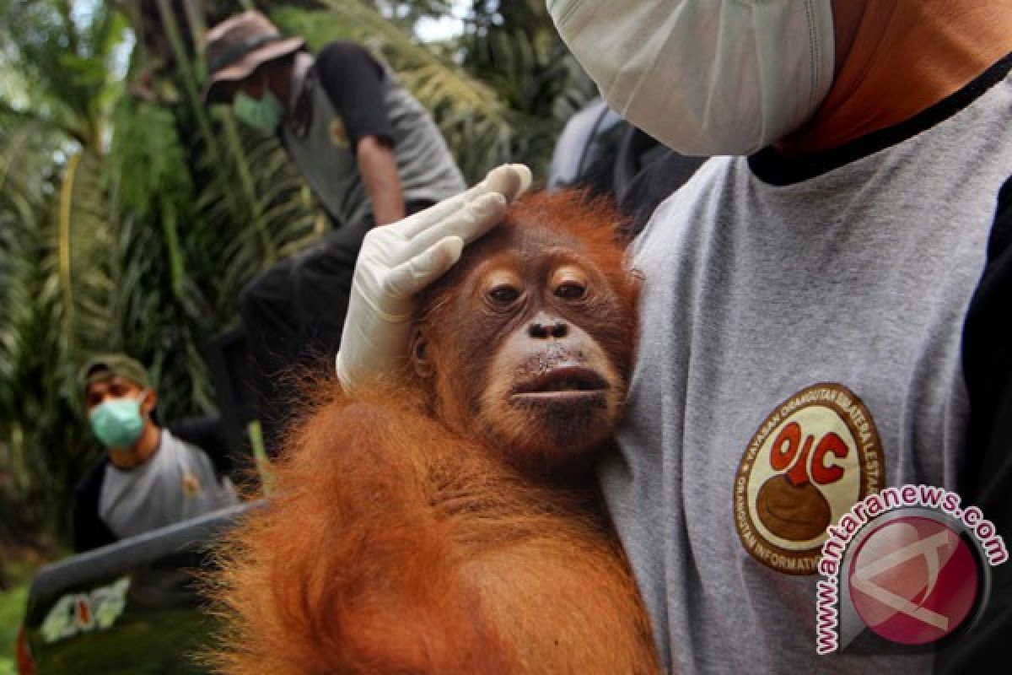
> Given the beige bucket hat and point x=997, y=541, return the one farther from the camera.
The beige bucket hat
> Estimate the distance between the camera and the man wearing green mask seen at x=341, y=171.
356 centimetres
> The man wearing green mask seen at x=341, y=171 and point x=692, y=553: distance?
160 centimetres
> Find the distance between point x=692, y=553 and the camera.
225 centimetres
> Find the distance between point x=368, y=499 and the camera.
235 centimetres
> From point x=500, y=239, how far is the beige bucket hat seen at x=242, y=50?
185 centimetres
